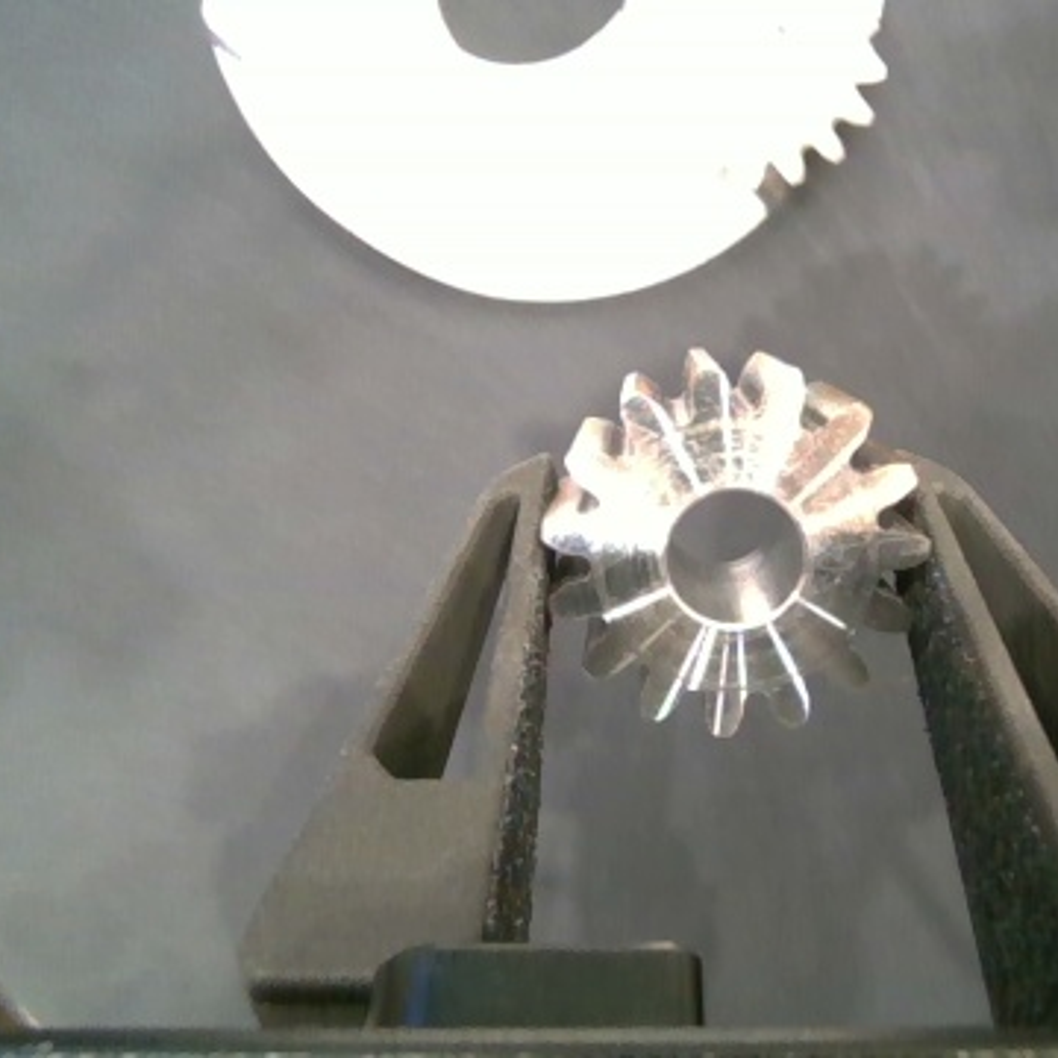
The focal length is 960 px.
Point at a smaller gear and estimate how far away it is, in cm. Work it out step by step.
Position in the image: (777, 548)
Opposite edges: (647, 715), (813, 384)
Size in pixels = √((813 - 647)² + (715 - 384)²) = 370 px
True size ≈ 4.0 cm
Depth = focal length · true size / size in pixels = 960 · 4.0 / 370 = 10.4 cm
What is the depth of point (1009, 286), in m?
0.201
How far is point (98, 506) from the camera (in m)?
0.226
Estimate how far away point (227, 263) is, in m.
0.216
